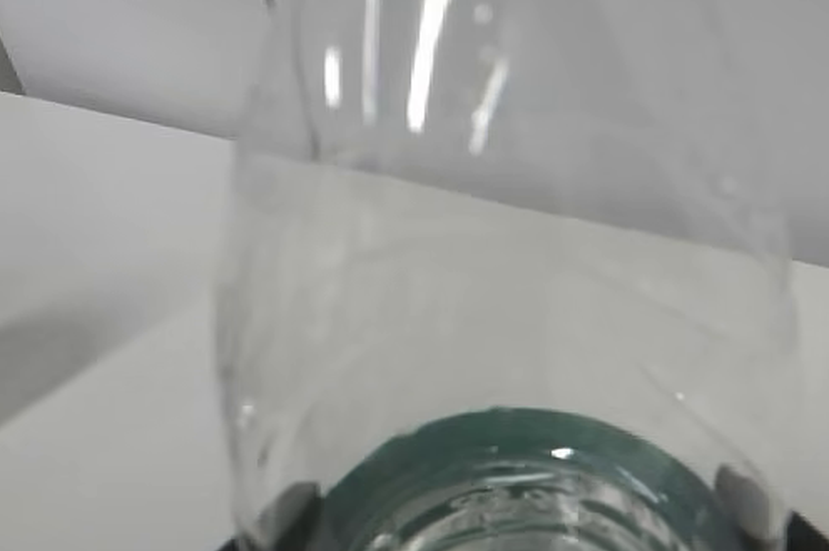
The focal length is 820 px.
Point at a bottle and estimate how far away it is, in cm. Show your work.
Location: (508, 321)
Edges: (223, 379), (793, 379)
Span in pixels = 793 - 223 = 570 px
Actual span ≈ 19.5 cm
Depth = focal length * actual span / span in pixels = 820 * 19.5 / 570 = 28.1 cm
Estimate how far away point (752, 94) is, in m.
0.293
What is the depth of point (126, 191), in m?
0.431
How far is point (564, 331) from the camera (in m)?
0.293
